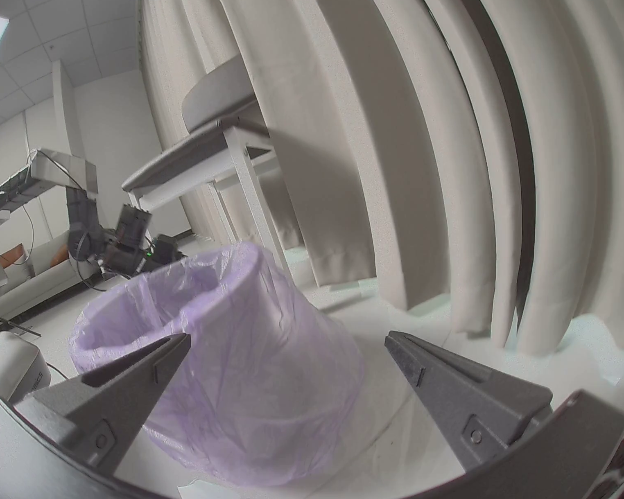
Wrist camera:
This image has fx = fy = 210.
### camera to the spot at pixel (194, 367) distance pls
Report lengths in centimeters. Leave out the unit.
10.9

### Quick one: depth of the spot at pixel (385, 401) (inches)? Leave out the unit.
10.0

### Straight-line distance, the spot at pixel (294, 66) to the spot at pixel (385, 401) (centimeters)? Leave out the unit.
60.3

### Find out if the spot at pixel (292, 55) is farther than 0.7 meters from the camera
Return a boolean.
False

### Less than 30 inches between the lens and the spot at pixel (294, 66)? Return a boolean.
True

